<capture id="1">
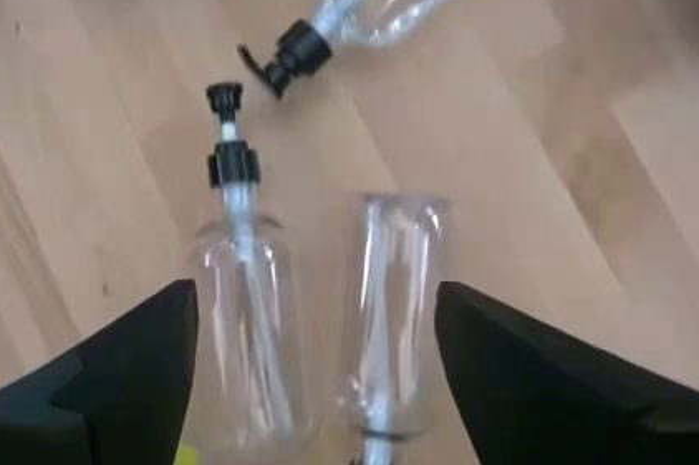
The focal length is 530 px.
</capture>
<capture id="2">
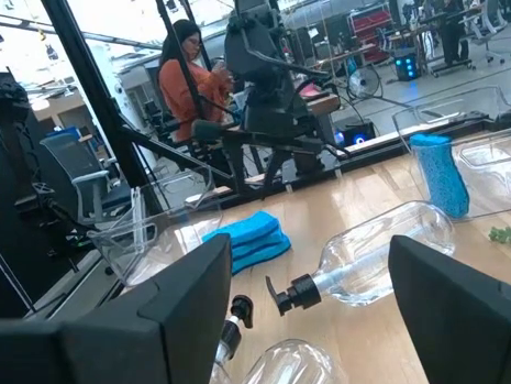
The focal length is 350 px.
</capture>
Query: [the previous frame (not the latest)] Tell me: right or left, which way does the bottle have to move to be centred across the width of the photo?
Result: right
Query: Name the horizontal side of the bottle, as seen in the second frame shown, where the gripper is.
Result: left
